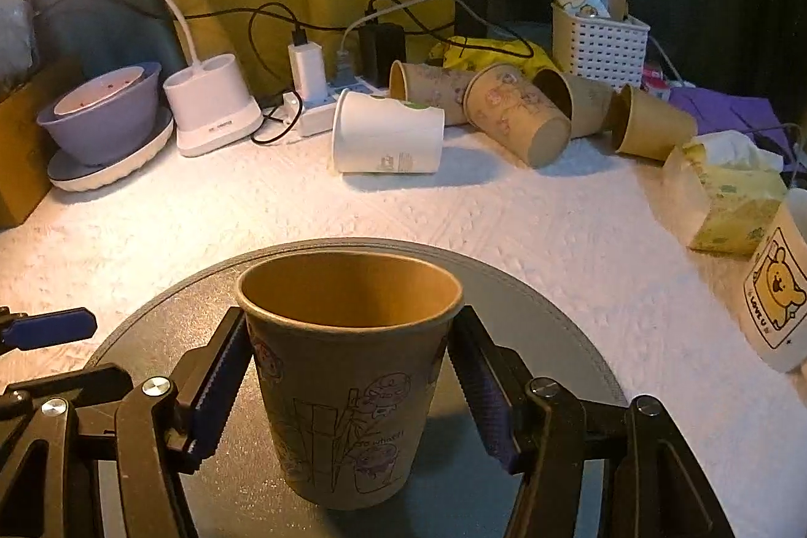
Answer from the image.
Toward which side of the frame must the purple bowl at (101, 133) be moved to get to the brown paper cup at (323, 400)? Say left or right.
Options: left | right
right

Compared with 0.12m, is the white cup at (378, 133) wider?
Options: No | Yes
No

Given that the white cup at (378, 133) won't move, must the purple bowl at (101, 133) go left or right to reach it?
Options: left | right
right

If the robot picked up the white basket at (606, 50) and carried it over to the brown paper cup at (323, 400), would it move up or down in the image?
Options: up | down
down

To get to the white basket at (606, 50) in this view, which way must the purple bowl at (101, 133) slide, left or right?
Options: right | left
right

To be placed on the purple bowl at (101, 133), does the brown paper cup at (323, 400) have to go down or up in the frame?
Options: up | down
up

